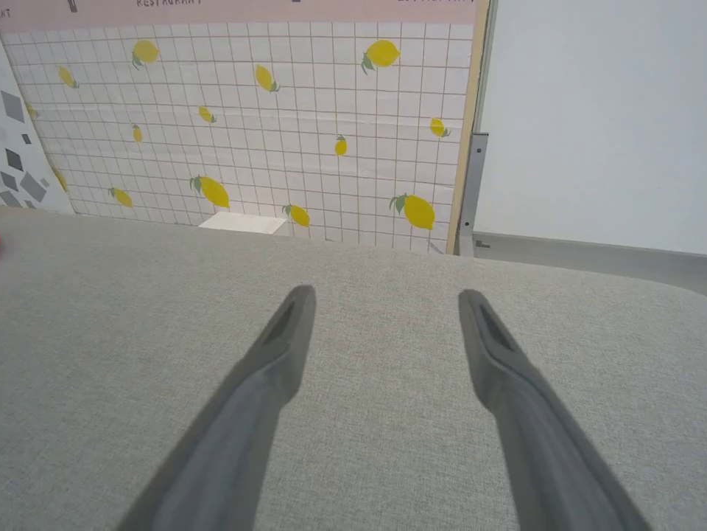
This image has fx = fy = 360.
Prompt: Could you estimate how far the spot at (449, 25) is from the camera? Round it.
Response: 70 centimeters.

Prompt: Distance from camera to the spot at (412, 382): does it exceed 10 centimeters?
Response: Yes.

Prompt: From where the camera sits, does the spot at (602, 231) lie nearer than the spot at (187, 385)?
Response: No.

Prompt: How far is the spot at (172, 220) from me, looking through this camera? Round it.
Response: 115 centimeters.

